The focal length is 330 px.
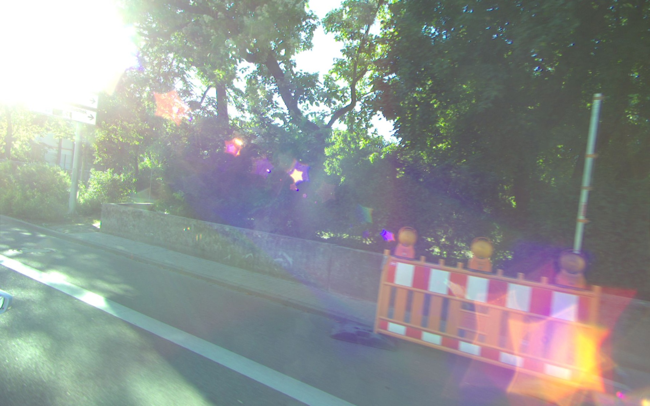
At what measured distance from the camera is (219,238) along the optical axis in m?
7.09

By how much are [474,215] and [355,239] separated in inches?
96.3

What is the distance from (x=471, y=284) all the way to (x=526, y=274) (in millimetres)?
3765

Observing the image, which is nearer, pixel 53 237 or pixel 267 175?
pixel 267 175

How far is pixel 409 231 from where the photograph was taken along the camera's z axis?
6630mm

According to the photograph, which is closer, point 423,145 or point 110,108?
point 423,145

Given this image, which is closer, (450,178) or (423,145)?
(450,178)

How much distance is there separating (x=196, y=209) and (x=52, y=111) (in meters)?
6.31

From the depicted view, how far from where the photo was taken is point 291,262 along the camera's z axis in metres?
6.22

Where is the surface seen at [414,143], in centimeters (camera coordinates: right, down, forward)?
(203, -153, 770)

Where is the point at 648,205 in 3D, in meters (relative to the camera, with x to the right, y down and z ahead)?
(4.81, -0.10, 4.99)

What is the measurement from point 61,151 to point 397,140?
79.1 metres

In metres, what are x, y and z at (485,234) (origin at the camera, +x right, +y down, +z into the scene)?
(3.20, 0.44, 6.73)

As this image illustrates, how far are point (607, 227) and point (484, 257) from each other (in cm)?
589

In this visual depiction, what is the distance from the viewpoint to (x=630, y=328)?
3.95 metres

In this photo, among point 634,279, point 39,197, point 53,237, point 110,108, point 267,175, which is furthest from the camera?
point 110,108

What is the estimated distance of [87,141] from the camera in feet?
47.3

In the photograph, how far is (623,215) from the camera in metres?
4.91

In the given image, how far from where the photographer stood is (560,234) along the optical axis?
555 centimetres

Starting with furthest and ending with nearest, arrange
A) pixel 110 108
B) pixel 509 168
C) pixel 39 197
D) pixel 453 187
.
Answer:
pixel 110 108 > pixel 39 197 > pixel 509 168 > pixel 453 187

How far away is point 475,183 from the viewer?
626 cm

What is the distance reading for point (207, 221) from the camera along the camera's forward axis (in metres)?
8.73

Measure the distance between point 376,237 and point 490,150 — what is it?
289 cm
